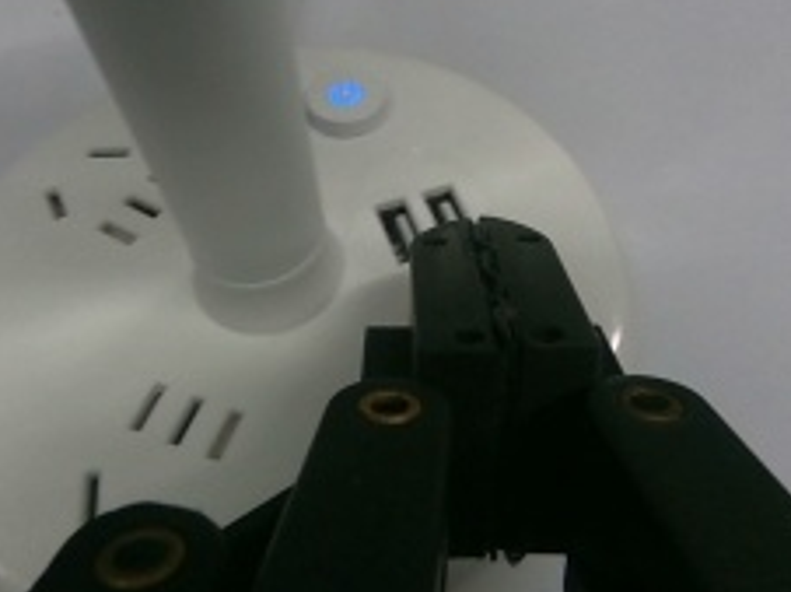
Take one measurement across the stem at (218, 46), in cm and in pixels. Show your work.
Physical span ≈ 2.2 cm
Edge pixels: (112, 96), (287, 15)
Span in the image = √((287 - 112)² + (96 - 15)²) = 193 px
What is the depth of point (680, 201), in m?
0.168
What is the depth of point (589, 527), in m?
0.072
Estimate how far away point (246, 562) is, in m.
0.062
